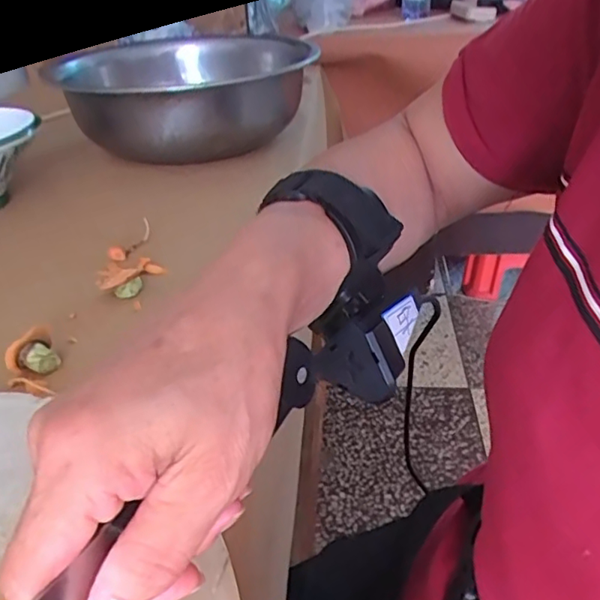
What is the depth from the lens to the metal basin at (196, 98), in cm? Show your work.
Opposite edges: (42, 77), (320, 56)
Real size across the line of sight ≈ 35.9 cm
Size in the image = √((320 - 42)² + (77 - 56)²) = 279 px
Focal length ≈ 560 px
Depth = focal length × real size / size in the image = 560 × 35.9 / 279 = 72.1 cm
